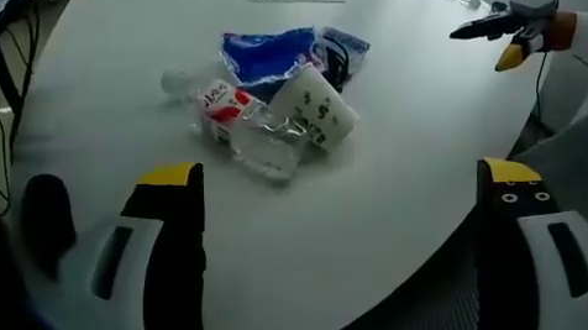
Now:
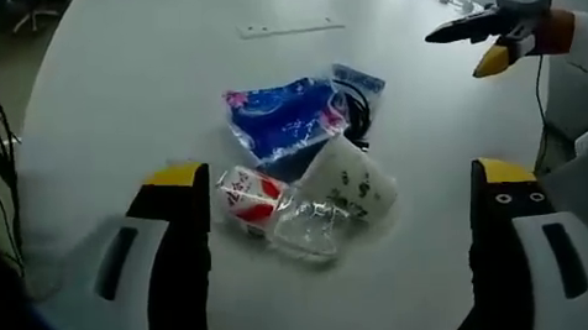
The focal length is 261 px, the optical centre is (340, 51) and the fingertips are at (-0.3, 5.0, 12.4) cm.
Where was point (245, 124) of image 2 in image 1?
[234, 53]
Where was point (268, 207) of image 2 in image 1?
[235, 109]
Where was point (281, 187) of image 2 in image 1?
[251, 98]
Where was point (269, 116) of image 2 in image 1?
[256, 50]
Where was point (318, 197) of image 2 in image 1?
[282, 113]
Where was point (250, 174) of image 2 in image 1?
[228, 86]
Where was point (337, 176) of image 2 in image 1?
[301, 95]
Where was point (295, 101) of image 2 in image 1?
[280, 41]
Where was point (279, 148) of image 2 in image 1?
[260, 77]
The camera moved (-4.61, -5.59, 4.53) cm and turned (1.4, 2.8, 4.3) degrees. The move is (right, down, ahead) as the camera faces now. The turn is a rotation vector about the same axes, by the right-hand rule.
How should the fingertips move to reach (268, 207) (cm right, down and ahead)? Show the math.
In image 1: (235, 109)
Lens distortion: too large to triangulate
Depth ≈ 17.6 cm
Right of the camera ≈ -5.7 cm
Down from the camera ≈ 12.4 cm
From the fingertips = (right, down, depth) − fingertips = (-5.7, 12.4, 17.6) − (-0.3, 5.0, 12.4) = (-5.4, 7.4, 5.2) cm
Between the fingers? no
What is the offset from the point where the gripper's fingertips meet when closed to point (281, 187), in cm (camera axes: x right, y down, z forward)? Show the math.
In image 1: (251, 98)
Lens distortion: too large to triangulate
Depth ≈ 19.7 cm
Right of the camera ≈ -5.0 cm
Down from the camera ≈ 11.6 cm
From the fingertips = (right, down, depth) − fingertips = (-5.0, 11.6, 19.7) − (-0.3, 5.0, 12.4) = (-4.7, 6.6, 7.3) cm
Between the fingers? no
